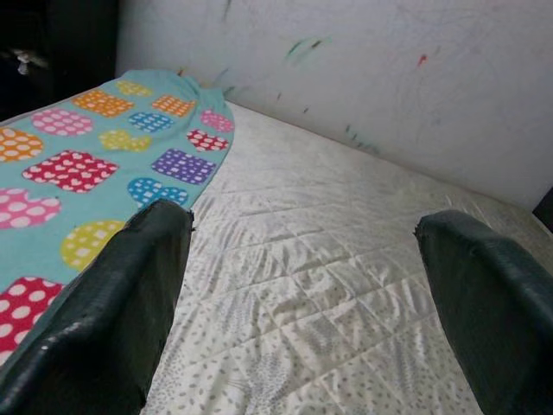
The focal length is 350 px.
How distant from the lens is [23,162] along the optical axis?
0.699m

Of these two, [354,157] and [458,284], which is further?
[354,157]

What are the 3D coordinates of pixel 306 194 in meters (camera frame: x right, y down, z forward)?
(0.082, -0.027, 0.961)

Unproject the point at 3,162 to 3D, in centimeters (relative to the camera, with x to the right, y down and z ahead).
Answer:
(-53.1, -8.2, 67.9)

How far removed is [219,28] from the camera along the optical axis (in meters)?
1.303

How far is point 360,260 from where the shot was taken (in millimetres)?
789

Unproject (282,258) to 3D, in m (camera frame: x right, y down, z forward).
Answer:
(0.011, 0.108, 0.711)

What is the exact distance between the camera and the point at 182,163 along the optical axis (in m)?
0.884

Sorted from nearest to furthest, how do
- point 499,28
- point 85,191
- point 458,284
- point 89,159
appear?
point 458,284
point 85,191
point 89,159
point 499,28

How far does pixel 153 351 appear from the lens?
75 mm

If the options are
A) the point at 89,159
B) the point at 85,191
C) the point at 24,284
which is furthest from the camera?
the point at 89,159

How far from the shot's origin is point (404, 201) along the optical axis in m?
1.139

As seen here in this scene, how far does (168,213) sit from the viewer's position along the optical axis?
3.31 inches

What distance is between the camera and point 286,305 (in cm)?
61.0

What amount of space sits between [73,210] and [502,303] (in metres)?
0.703

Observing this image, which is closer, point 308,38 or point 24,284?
point 24,284

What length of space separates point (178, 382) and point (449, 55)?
1.330 m

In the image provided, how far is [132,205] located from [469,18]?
1.237 metres

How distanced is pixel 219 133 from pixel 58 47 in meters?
0.571

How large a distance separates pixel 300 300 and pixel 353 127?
951mm

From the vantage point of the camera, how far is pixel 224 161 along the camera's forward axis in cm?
97.5

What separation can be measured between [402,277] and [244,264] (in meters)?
0.368
